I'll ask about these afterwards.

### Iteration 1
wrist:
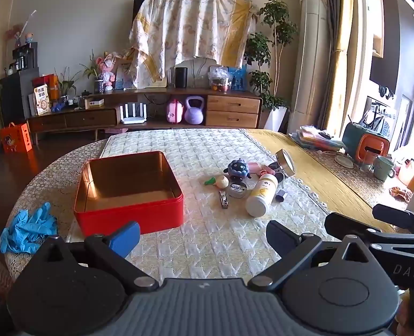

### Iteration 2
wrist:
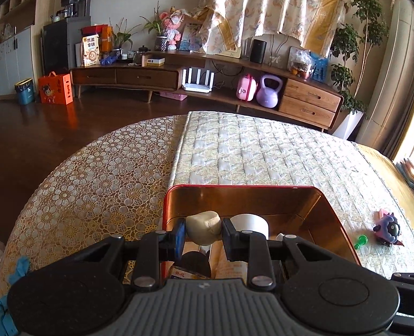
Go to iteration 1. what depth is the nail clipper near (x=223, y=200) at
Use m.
0.399
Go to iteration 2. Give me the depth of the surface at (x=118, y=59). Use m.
1.585
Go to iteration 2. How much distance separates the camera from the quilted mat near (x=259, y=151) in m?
0.378
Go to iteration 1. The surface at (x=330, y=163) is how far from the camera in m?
0.626
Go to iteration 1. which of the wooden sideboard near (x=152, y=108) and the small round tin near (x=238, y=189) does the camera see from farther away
wooden sideboard
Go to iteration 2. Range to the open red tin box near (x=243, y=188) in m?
0.203
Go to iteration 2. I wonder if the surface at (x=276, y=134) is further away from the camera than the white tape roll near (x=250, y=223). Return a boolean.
True
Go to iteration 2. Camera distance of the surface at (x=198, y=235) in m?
0.125
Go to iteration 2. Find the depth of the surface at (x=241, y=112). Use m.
1.707
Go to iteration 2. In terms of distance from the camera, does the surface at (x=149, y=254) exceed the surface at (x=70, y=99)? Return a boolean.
False
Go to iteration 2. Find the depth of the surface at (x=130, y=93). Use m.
1.801
